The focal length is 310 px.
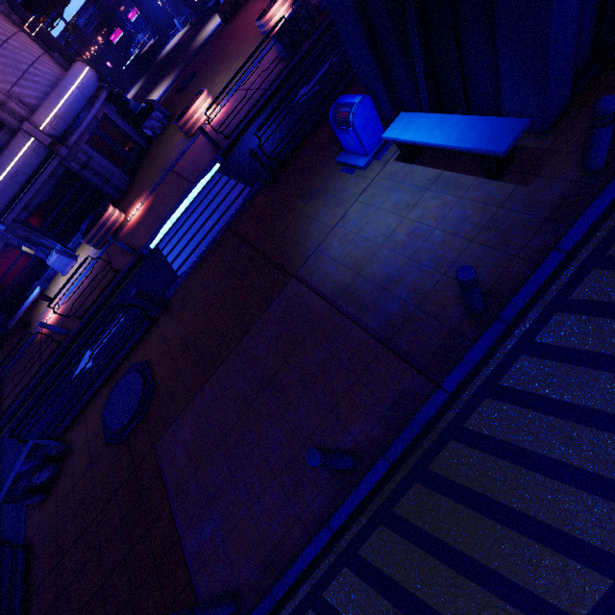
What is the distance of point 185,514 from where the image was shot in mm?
5680

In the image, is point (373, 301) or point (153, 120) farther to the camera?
point (153, 120)

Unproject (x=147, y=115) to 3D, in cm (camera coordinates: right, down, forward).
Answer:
(-1206, -1446, 2319)

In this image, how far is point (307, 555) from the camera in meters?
4.27

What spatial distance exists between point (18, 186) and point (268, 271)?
15.6 metres

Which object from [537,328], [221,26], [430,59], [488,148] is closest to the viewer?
[537,328]

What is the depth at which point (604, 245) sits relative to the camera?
4141mm

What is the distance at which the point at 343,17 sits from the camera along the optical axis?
5922mm

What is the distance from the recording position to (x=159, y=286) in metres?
10.6

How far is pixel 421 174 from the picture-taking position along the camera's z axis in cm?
619

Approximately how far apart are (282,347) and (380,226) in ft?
10.2

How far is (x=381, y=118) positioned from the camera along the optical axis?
7586 mm

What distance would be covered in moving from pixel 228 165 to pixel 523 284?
11.1m

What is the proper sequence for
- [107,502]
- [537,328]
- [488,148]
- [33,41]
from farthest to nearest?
[33,41] > [107,502] > [488,148] > [537,328]

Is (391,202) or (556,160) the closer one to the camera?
(556,160)

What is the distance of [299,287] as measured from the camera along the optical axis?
21.8 ft

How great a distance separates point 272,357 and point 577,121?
21.4 ft

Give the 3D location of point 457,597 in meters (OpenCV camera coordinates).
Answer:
(1.68, 3.25, 3.45)

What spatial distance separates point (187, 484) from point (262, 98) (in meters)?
13.7

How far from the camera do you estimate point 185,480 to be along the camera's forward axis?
6.02 metres

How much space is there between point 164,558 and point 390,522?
14.0ft

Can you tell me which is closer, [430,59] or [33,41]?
[430,59]

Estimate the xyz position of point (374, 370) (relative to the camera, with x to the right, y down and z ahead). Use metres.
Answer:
(1.07, 1.01, 4.93)
